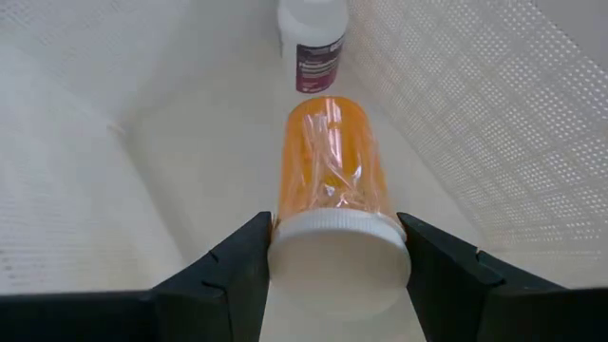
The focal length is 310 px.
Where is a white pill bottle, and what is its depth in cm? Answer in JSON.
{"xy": [313, 19], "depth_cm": 25.0}
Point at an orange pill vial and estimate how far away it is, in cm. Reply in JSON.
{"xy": [338, 257], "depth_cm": 8.4}
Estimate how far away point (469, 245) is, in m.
0.078
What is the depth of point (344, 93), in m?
0.351
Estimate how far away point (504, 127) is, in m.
0.235
